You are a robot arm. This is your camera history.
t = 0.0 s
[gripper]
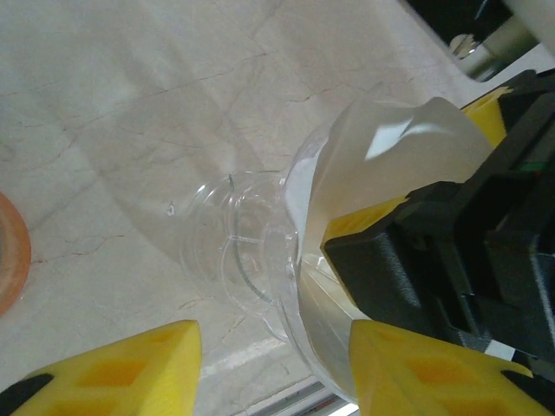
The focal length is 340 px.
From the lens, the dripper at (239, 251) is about 27cm away.
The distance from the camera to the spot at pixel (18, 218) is 21cm.
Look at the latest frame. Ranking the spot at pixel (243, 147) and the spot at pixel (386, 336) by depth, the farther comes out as the spot at pixel (243, 147).
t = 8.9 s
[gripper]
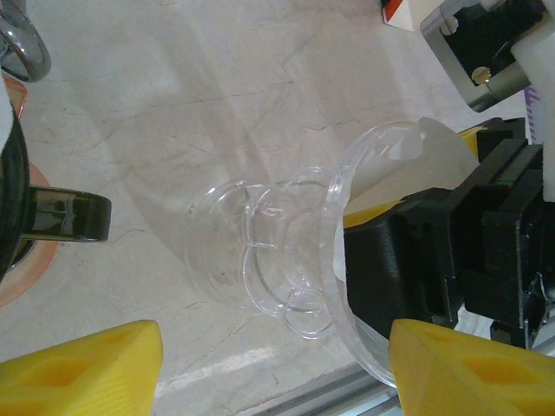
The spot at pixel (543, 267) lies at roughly 12cm from the camera.
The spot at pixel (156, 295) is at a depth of 25cm.
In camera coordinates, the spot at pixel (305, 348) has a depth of 31cm.
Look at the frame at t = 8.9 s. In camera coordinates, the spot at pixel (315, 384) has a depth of 31cm.
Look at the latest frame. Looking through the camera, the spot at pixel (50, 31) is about 23cm away.
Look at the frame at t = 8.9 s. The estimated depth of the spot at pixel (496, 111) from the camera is 52cm.
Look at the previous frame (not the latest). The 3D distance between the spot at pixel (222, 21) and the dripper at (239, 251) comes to 19cm.
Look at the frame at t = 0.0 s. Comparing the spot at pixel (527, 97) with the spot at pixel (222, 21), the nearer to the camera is the spot at pixel (527, 97).
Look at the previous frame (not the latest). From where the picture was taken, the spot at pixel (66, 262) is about 22cm away.
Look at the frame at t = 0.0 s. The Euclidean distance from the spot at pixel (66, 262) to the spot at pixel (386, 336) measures 22cm.
